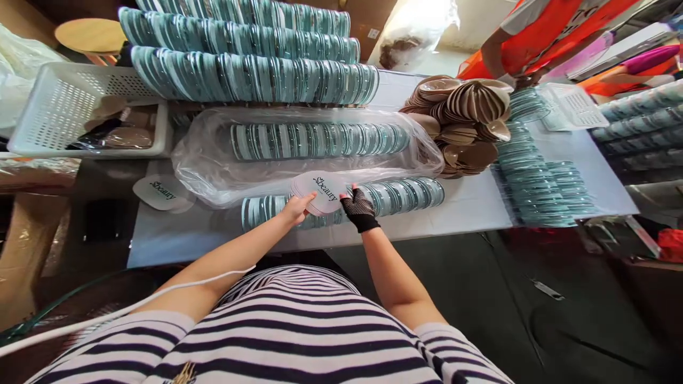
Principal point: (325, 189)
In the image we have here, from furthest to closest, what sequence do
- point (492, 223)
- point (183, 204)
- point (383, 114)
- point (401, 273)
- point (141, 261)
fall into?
point (492, 223), point (383, 114), point (183, 204), point (141, 261), point (401, 273)

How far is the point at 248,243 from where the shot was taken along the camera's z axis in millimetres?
324

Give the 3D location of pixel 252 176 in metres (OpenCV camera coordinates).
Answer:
(-0.264, -0.061, 0.606)

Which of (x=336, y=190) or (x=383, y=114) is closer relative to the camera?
(x=336, y=190)

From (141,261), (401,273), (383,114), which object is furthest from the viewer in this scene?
(383,114)

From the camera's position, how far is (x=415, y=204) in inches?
23.35

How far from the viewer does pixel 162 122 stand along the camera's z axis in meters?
0.505

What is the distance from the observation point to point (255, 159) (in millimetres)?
610

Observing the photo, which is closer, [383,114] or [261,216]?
[261,216]

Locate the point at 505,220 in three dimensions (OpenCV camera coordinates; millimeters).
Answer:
(851, 196, 794)

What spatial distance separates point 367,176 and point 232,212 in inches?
19.61

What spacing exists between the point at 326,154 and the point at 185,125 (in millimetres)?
504

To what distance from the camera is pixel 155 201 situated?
533 mm

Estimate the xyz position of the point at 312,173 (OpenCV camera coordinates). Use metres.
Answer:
(-0.036, -0.053, 0.453)

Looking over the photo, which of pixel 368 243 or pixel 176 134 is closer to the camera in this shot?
pixel 368 243

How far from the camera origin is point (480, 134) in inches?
27.92

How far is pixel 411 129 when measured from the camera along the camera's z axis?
0.636m

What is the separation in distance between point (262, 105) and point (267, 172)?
0.299m

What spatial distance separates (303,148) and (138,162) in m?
0.566

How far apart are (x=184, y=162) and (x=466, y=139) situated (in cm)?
103.9

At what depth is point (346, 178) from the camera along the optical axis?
1.747ft

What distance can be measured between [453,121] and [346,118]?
0.427 m

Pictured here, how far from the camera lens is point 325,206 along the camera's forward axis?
0.449 meters
